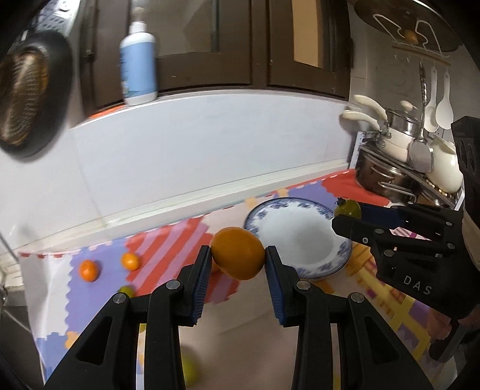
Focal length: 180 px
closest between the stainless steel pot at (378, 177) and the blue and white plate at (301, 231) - The blue and white plate.
